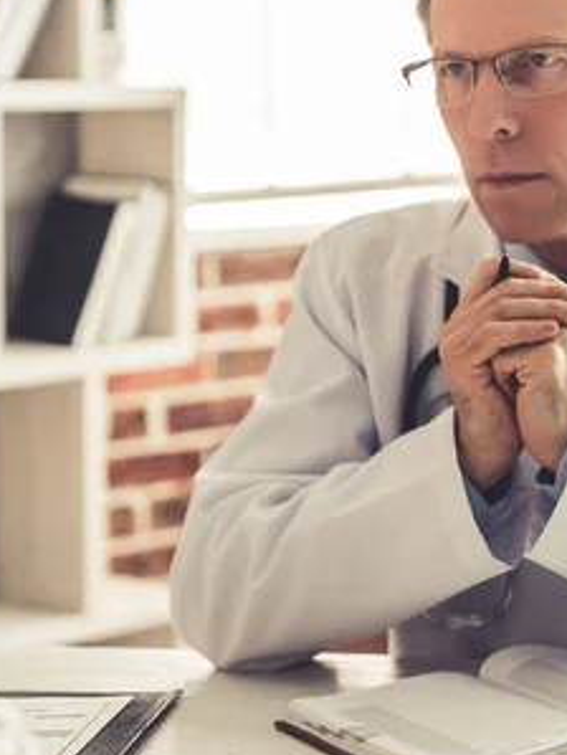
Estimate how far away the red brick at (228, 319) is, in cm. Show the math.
Endpoints: (198, 320), (259, 315)
Real size: about 10.9 cm
Size in the image = sqrt((259 - 198)^2 + (320 - 315)^2) = 61 px
Focal length: about 2030 px
Distance from the camera = focal length * real size / size in the image = 2030 * 10.9 / 61 = 362.7 cm
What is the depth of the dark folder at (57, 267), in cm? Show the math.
Endpoints: (85, 197), (38, 343)
Real size: about 23.7 cm
Size in the image = sqrt((85 - 38)^2 + (343 - 197)^2) = 153 px
Distance from the camera = focal length * real size / size in the image = 2030 * 23.7 / 153 = 314.5 cm
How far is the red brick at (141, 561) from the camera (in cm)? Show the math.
Endpoints: (109, 566), (173, 557)
Real size: about 11.2 cm
Size in the image = sqrt((173 - 109)^2 + (566 - 557)^2) = 65 px
Distance from the camera = focal length * real size / size in the image = 2030 * 11.2 / 65 = 349.8 cm
